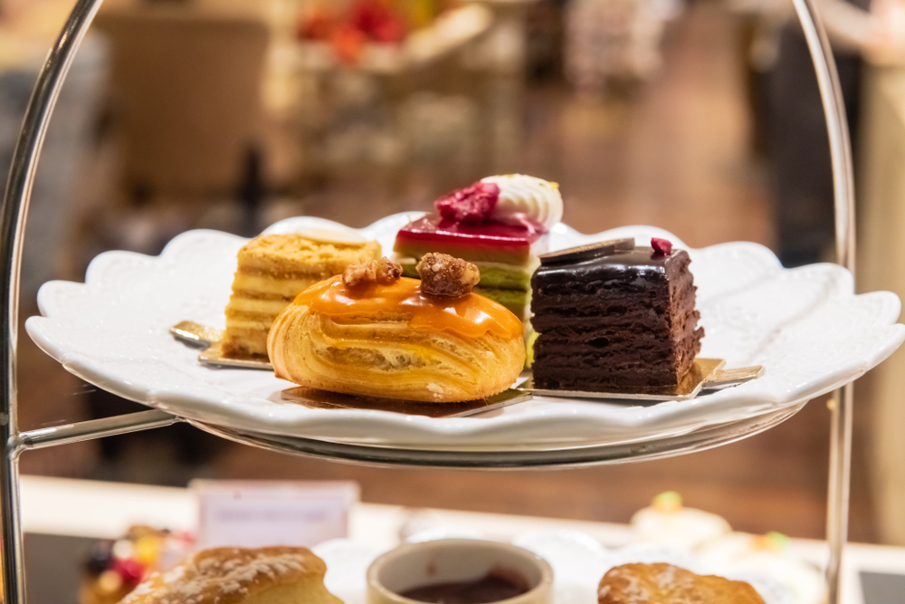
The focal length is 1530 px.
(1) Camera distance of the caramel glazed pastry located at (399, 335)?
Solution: 39.5 cm
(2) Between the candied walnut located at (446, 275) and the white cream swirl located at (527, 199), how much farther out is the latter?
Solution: 6.3 cm
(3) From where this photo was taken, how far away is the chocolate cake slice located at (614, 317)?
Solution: 42.4 cm
